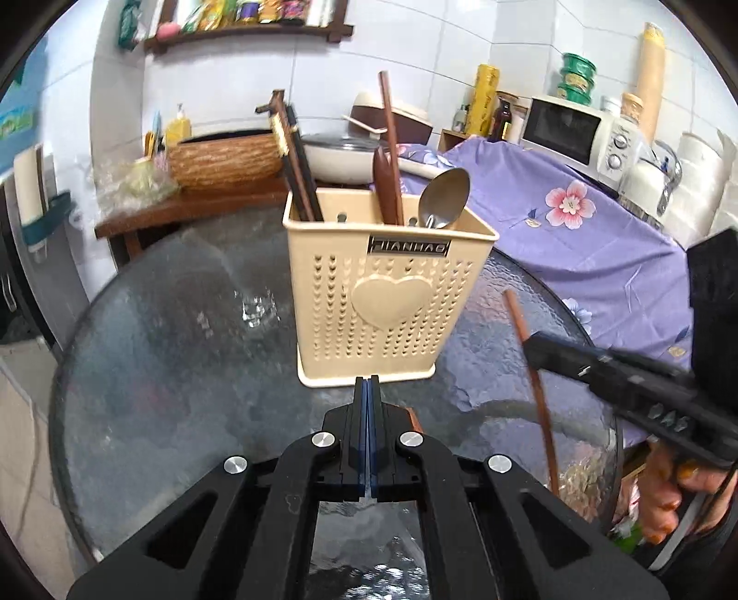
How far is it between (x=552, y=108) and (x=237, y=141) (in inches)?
39.84

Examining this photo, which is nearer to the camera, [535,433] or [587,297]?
[535,433]

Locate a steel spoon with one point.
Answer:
[445,196]

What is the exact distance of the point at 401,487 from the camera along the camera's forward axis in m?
0.068

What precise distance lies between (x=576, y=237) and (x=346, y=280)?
0.731 m

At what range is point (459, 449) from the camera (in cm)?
21.5

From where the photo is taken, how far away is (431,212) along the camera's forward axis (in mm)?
221

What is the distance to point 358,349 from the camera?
0.229m

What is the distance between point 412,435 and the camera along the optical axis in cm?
8.2

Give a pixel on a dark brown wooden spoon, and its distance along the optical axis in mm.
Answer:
(386, 185), 197 mm

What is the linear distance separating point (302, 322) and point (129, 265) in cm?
40.3

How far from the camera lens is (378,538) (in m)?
0.152

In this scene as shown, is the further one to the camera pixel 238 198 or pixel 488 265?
pixel 238 198

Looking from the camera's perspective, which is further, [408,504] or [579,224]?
[579,224]

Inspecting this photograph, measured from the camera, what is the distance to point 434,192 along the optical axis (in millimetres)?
208

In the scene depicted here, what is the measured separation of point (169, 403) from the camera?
0.673 ft

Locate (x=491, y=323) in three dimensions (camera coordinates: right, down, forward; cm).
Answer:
(16.5, 1.8, 35.4)

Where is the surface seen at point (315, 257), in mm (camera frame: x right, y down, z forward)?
(-31, -31, 162)

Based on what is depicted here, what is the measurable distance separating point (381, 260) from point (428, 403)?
0.149 m
